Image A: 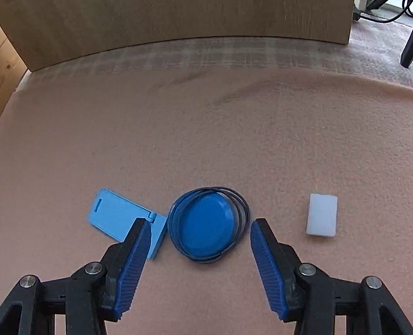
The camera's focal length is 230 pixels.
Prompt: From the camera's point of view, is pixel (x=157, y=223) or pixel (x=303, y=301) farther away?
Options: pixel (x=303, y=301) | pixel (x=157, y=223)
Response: pixel (x=157, y=223)

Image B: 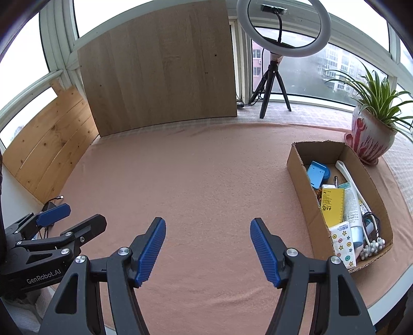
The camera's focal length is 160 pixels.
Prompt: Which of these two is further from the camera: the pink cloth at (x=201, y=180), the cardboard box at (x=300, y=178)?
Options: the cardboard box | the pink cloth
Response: the pink cloth

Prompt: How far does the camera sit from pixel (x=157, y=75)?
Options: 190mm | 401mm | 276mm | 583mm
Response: 401mm

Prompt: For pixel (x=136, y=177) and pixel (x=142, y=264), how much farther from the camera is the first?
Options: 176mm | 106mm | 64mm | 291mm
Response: 291mm

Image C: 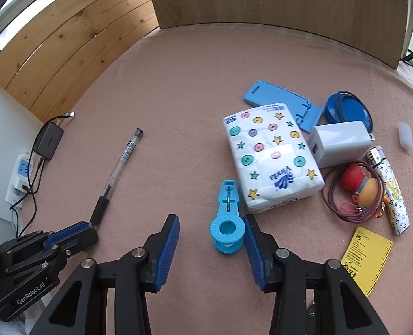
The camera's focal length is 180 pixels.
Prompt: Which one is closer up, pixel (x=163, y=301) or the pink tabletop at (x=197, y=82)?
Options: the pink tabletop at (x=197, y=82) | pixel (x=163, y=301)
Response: pixel (x=163, y=301)

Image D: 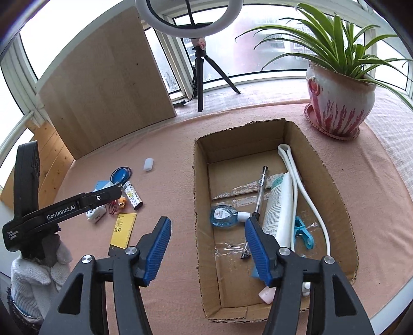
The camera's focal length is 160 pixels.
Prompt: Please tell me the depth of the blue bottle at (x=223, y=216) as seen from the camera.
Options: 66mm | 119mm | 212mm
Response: 212mm

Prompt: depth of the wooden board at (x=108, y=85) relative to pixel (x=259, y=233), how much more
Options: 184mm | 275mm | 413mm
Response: 275mm

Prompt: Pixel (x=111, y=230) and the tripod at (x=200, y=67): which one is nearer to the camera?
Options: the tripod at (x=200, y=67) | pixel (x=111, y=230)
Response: pixel (x=111, y=230)

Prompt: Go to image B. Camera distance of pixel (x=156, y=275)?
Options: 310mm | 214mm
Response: 214mm

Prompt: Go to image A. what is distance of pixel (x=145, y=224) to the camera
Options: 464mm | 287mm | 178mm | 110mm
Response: 110mm

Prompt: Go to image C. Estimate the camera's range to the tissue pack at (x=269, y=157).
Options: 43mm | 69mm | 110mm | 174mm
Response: 110mm

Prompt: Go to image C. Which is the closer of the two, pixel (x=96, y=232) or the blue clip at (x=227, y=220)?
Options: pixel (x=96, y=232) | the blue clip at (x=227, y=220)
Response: the blue clip at (x=227, y=220)

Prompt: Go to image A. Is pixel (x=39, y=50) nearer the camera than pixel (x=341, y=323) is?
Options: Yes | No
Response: No

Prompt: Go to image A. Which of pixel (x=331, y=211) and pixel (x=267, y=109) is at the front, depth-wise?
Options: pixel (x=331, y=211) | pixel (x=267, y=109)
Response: pixel (x=331, y=211)

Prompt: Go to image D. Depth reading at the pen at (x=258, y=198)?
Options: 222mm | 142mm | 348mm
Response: 222mm

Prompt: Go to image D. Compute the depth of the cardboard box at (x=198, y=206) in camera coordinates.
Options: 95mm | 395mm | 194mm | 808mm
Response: 194mm

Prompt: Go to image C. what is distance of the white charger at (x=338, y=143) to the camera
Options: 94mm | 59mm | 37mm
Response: 94mm

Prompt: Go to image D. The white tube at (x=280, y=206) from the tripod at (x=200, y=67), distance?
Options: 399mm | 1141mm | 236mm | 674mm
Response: 399mm

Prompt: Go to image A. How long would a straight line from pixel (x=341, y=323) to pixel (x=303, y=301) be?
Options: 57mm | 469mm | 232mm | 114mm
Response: 114mm

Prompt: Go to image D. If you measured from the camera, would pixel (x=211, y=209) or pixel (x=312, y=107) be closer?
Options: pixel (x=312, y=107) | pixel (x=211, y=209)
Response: pixel (x=211, y=209)

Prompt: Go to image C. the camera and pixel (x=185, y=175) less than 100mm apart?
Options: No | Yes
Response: No

